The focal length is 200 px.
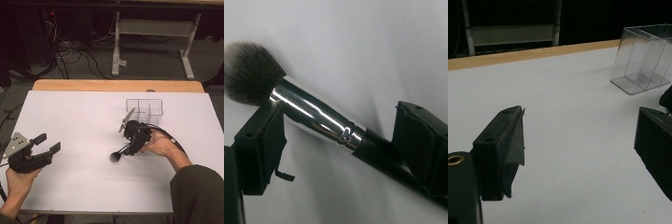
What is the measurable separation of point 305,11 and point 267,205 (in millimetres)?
117

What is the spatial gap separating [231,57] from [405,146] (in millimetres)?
100

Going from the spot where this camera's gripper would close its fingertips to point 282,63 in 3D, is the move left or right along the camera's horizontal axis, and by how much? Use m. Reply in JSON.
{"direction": "left", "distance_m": 0.034}

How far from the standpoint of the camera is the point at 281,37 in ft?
0.39

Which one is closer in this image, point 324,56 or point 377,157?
point 377,157

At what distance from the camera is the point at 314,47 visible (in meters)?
0.12

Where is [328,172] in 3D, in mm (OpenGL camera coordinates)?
(-5, -35, -118)

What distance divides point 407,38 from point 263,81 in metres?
0.09

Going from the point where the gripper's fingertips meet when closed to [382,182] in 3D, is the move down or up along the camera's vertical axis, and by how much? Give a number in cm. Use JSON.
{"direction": "down", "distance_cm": 3.5}

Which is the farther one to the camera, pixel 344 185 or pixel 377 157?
pixel 344 185

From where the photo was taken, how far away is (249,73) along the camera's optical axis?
0.348 ft

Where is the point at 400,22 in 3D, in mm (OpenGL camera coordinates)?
(38, 54, -124)

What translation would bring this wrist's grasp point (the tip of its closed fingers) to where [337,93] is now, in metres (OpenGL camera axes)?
(-0.001, 0.017, -0.007)

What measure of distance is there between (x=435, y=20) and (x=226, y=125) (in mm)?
140

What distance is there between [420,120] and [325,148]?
0.06 m

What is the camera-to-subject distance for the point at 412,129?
0.08 metres

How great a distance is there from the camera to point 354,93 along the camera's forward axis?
0.12 metres

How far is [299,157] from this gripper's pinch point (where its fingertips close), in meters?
0.03

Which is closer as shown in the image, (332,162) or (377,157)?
(377,157)

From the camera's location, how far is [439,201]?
0.385 feet

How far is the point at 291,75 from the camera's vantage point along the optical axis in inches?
4.67

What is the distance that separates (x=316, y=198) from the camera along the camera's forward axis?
11.7cm

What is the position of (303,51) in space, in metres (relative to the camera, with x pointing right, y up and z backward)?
(-0.019, 0.036, -0.120)

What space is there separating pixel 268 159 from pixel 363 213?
7.4 cm

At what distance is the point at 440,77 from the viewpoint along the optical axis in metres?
0.12
